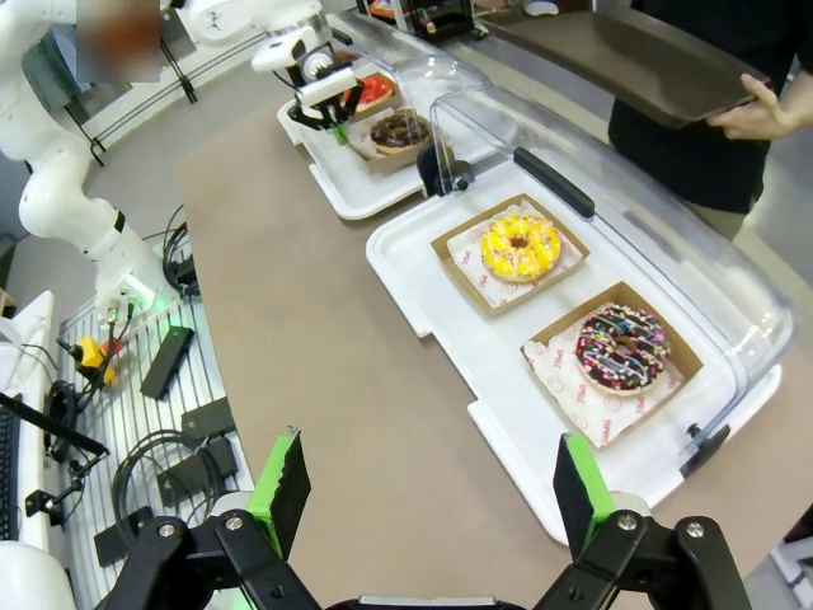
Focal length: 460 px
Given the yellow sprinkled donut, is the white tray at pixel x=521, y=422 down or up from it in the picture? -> Down
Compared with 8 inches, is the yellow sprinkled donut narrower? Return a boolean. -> True
